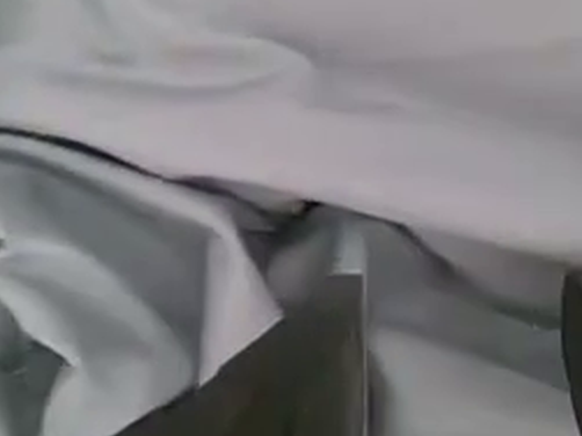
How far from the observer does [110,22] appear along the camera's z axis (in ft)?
0.579

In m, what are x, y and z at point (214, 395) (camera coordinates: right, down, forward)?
(-0.007, 0.016, 0.070)

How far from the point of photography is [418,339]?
164mm

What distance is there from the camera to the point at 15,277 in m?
0.159

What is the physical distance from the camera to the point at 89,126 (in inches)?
6.83

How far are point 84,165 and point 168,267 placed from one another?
0.099 feet

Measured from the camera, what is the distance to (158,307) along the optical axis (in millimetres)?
163

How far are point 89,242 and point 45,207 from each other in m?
0.013

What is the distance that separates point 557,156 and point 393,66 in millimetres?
45

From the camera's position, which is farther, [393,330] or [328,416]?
[393,330]

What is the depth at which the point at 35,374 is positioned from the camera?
16.6cm

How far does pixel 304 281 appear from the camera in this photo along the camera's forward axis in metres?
0.173

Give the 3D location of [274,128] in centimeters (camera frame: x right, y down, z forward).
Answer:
(-0.3, -2.0, 16.8)

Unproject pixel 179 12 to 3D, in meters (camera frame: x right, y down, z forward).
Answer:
(-0.025, -0.047, 0.176)

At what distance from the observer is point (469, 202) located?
6.25 inches

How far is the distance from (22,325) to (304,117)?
72 millimetres

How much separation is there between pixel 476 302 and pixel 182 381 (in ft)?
0.222

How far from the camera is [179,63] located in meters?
0.175

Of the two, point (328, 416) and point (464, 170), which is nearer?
point (328, 416)

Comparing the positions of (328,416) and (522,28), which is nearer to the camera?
(328,416)
